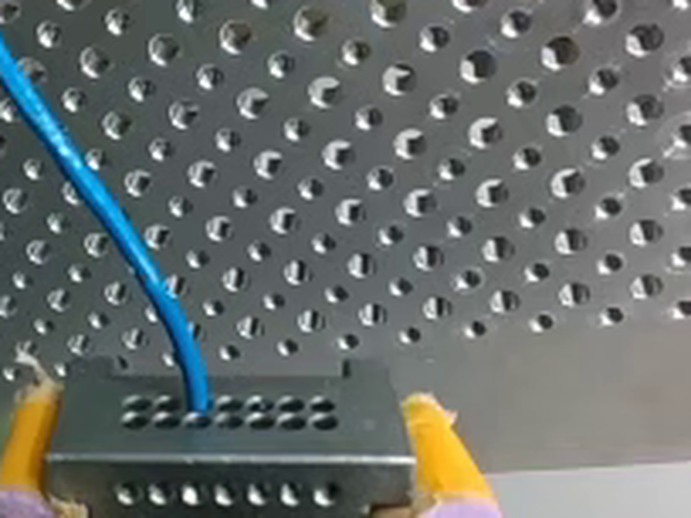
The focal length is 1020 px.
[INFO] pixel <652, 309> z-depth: 0.32 m
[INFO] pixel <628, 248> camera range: 0.31 m
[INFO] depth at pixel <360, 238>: 0.31 m
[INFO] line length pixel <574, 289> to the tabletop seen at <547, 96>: 0.07 m
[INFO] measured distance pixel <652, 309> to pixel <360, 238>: 0.09 m
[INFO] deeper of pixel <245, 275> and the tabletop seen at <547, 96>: pixel <245, 275>
